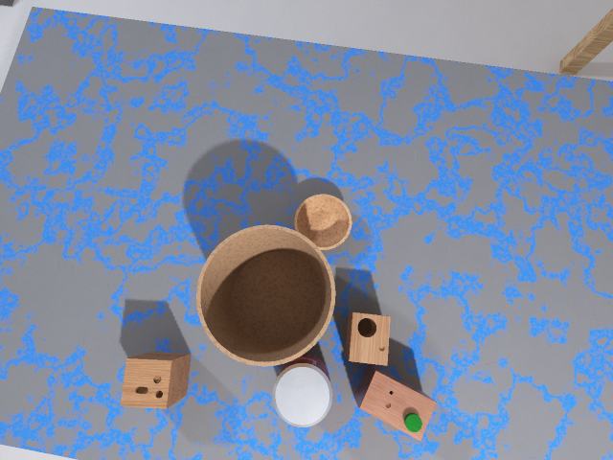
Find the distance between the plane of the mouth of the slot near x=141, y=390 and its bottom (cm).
0.8
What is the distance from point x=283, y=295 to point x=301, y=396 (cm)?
16.7
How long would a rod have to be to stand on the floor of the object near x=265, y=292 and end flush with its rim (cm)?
14.3
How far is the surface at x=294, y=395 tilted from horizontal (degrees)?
0
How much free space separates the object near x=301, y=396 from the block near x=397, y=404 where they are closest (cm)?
4.0
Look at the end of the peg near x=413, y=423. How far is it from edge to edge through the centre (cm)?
2.1
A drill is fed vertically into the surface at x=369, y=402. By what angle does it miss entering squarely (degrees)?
1
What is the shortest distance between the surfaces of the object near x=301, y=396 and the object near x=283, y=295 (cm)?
1.0
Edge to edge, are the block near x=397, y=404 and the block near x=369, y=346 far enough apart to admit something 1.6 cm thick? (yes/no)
no
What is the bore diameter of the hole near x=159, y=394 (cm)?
0.9
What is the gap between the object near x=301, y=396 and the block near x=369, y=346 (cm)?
3.3
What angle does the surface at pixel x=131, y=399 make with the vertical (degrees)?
90
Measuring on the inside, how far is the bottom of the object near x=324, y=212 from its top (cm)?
3.0
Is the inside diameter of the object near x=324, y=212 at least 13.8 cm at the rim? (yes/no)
no
